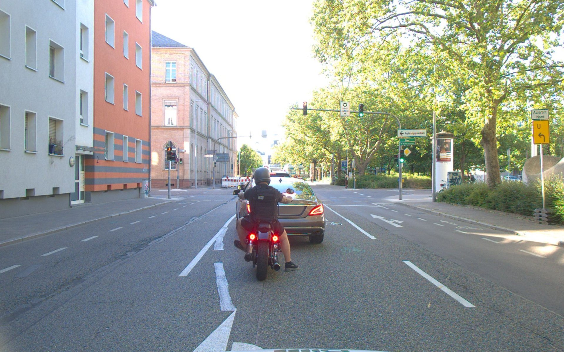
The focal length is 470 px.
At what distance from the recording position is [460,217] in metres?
18.1

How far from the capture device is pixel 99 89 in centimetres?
2241

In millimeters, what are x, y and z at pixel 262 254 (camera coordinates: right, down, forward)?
(-339, 1102, 6757)

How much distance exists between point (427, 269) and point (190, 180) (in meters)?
41.9

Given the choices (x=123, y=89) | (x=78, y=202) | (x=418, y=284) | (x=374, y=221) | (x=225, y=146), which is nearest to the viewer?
(x=418, y=284)

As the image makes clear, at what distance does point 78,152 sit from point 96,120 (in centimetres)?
234

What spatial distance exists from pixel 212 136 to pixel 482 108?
46.7 m

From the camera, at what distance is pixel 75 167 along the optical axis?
19633 mm

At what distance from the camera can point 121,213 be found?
18.6m

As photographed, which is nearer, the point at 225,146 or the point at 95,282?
the point at 95,282

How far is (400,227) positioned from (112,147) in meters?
16.3

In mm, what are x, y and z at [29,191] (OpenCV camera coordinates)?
(-8905, 591, 16452)

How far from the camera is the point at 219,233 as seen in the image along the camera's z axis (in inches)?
495

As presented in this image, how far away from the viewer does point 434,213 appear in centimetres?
2084

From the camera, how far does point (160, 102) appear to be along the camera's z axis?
48.1m

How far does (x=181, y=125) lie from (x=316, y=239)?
3985 cm

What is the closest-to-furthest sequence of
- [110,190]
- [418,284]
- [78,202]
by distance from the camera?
[418,284] < [78,202] < [110,190]

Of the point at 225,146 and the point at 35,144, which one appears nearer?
the point at 35,144

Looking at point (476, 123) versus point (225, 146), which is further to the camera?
point (225, 146)

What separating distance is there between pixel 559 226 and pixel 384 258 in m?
7.95

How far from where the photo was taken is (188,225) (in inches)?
580

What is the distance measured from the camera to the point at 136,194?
94.6 ft

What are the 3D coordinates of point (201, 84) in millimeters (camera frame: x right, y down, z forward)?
(-10146, -10058, 56474)
